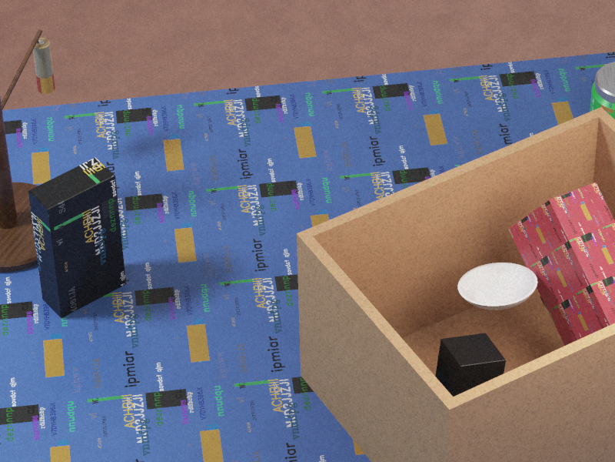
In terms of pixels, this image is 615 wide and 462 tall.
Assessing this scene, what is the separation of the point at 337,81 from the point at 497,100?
0.690ft

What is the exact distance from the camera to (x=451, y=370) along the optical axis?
8.230 ft

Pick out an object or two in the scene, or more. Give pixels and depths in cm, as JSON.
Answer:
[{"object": "cube", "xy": [467, 362], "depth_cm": 249.2}, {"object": "bowl", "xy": [497, 286], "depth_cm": 260.7}]

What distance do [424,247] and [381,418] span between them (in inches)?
8.99

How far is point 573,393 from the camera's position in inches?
96.03

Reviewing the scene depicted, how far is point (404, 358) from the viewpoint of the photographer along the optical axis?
239.5cm

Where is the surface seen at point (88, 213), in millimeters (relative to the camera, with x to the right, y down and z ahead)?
(-249, -20, 2685)

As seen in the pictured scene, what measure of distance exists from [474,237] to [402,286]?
0.330 ft

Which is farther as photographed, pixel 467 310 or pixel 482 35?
pixel 482 35

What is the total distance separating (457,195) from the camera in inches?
103.03

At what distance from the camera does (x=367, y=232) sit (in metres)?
2.572

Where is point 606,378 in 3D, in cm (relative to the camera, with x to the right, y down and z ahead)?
(31.0, 15.3, 245.5)

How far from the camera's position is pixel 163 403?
265.5 centimetres

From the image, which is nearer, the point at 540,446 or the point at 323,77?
the point at 540,446

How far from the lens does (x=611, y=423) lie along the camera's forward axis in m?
2.513

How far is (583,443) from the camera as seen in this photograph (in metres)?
2.507

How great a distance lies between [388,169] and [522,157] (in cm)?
33.3

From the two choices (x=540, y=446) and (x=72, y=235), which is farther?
(x=72, y=235)
